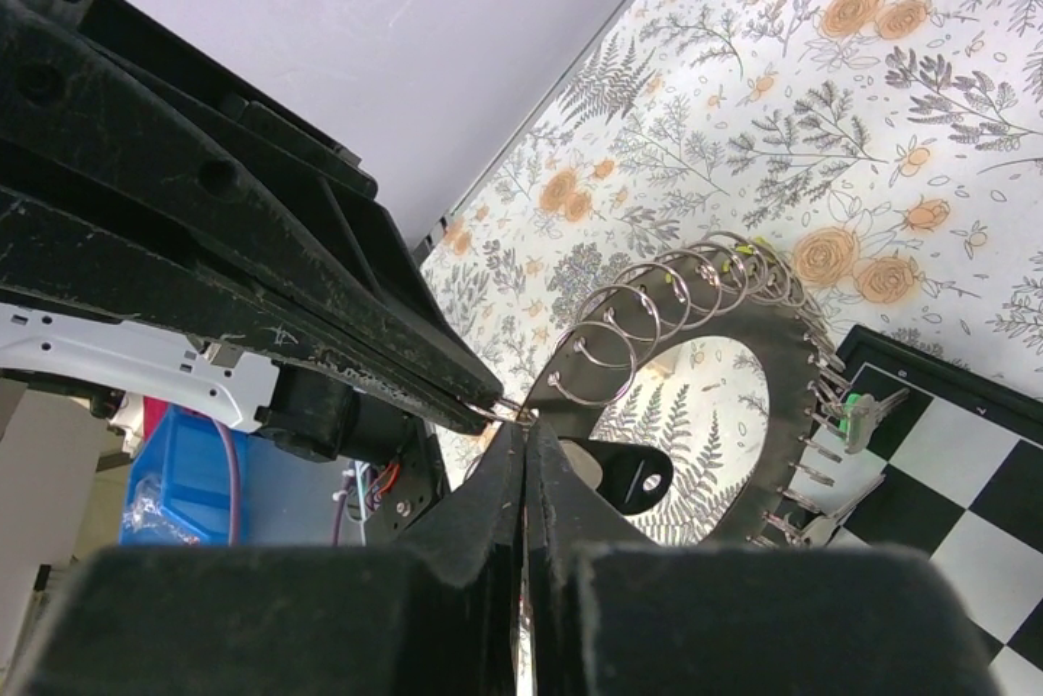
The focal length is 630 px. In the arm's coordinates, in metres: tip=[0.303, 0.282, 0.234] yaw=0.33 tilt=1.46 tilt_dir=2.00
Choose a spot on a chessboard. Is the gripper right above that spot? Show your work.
Chessboard: pixel (1004, 496)
Spot straight below the gripper: (879, 575)
Offset right in the picture ≈ 0.060 m
Offset up in the picture ≈ 0.018 m
Picture right, in the arm's axes = (cos(yaw), sin(yaw)) = (cos(0.33), sin(0.33)) = (0.946, 0.324)
Picture up, in the arm's axes = (-sin(yaw), cos(yaw)) = (-0.324, 0.946)
Move = offset right · picture right + offset up · picture up = 0.060 · (0.946, 0.324) + 0.018 · (-0.324, 0.946) = (0.051, 0.036) m
New position = tip + move = (0.303, 0.282) + (0.051, 0.036) = (0.354, 0.318) m
Length of the move = √(0.051² + 0.036²) = 0.062 m
Lined up (within 0.02 m)? 0.062 ≥ 0.02, so no
